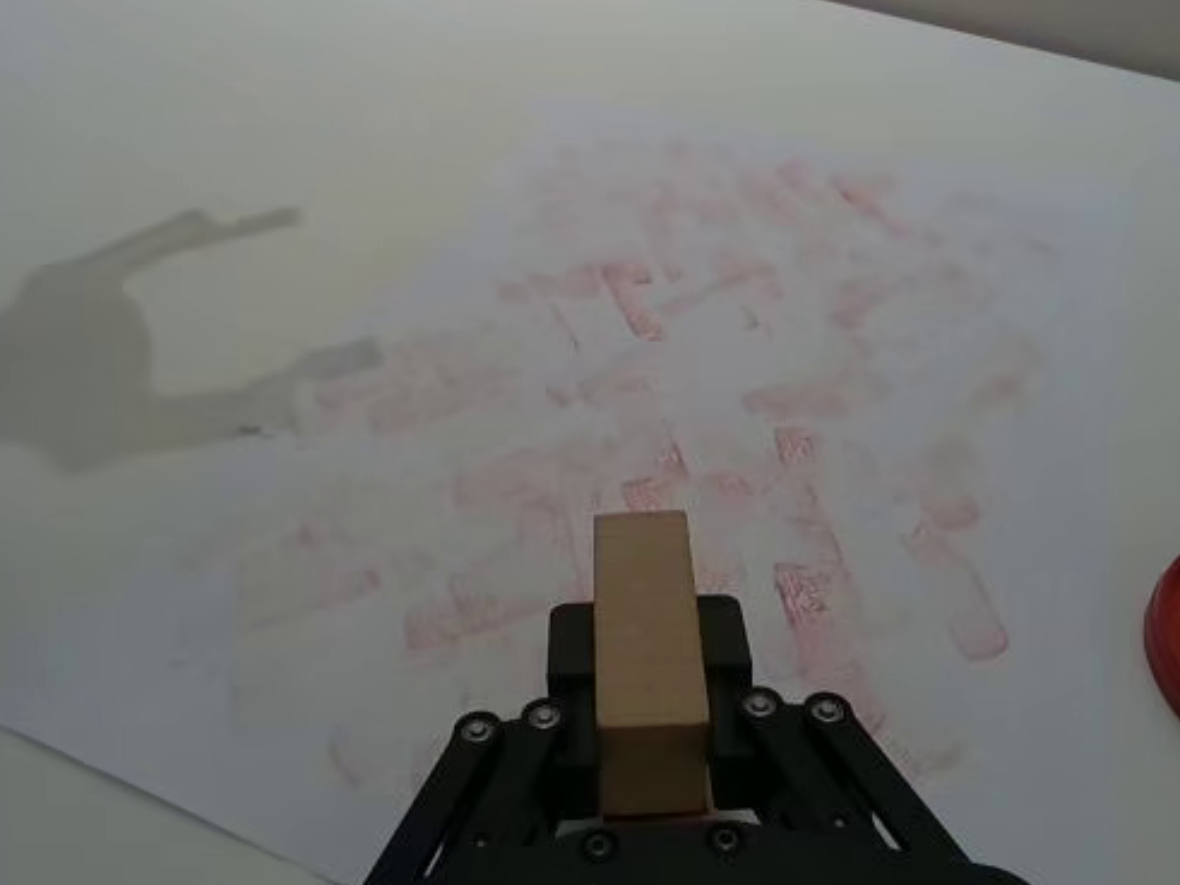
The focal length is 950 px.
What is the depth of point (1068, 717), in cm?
18.1
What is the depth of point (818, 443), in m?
0.236
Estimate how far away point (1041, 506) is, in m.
0.224
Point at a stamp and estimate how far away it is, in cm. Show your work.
Pixel: (645, 628)
Opposite edges: (595, 666), (706, 662)
Size in the image = sqrt((706 - 595)^2 + (666 - 662)^2) = 111 px
Physical size ≈ 1.7 cm
Depth = focal length * physical size / size in the image = 950 * 1.7 / 111 = 14.5 cm
